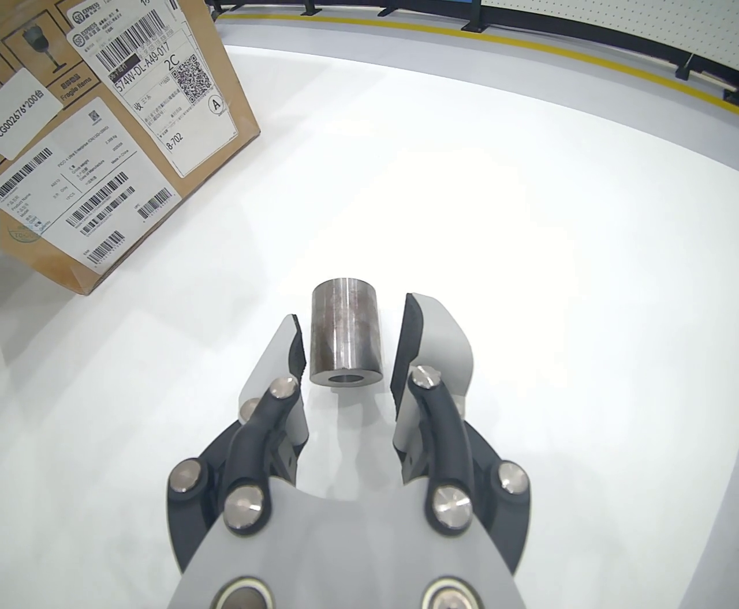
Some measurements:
the surface at (661, 413) observed depth:
12.6 cm
camera range to the surface at (503, 338):
15.5 cm
lens-to-surface at (632, 272) distance:
15.7 cm
